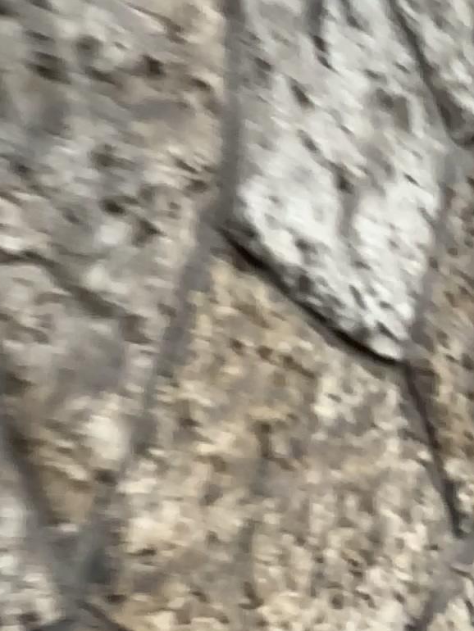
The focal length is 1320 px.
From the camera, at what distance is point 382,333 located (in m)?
1.23

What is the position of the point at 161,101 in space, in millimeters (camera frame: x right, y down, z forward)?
(-56, -159, 979)

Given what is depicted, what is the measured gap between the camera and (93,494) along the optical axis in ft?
3.02

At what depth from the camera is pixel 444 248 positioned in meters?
1.32

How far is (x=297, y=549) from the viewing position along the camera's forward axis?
1.11 m

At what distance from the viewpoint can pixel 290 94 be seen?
1120 mm

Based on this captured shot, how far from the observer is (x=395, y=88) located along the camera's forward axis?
4.09 ft

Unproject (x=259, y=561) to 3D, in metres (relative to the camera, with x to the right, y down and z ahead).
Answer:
(0.02, 0.20, 1.07)

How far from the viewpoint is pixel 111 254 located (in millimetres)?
937

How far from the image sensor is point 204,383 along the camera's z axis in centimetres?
102

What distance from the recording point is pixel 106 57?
0.93m
